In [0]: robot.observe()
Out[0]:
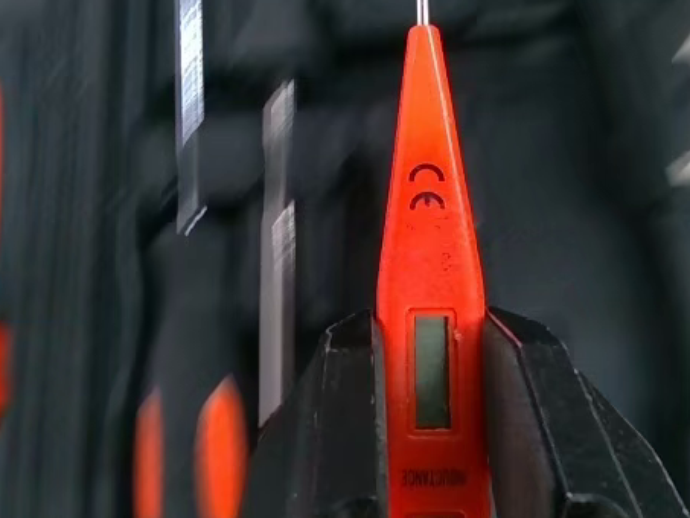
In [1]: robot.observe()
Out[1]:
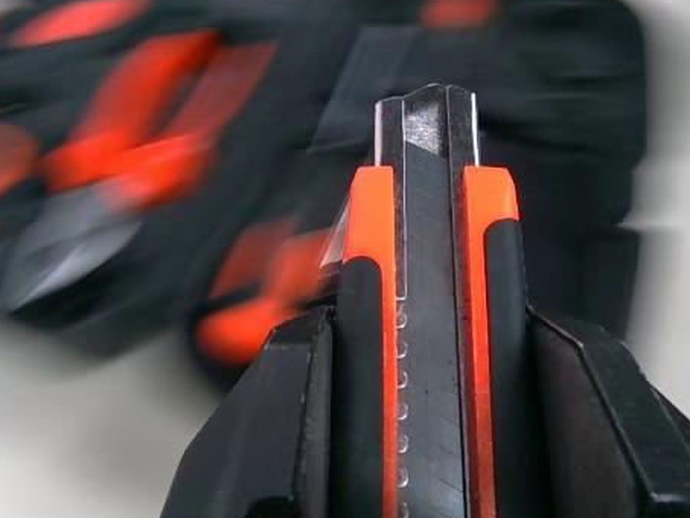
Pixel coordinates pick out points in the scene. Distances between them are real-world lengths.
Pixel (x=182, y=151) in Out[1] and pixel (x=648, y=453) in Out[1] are 19.4 cm apart.
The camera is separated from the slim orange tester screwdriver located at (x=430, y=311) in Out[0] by 8.8 cm.
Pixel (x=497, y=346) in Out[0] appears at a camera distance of 8.2 cm.
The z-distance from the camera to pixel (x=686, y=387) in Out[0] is 11.2 cm.
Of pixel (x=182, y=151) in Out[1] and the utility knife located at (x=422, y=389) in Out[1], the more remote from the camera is pixel (x=182, y=151) in Out[1].
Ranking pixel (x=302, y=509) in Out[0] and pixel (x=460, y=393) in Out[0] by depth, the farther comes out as pixel (x=460, y=393) in Out[0].
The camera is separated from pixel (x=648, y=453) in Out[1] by 5.6 cm.
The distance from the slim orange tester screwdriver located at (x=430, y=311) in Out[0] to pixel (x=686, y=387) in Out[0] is 6.2 cm.
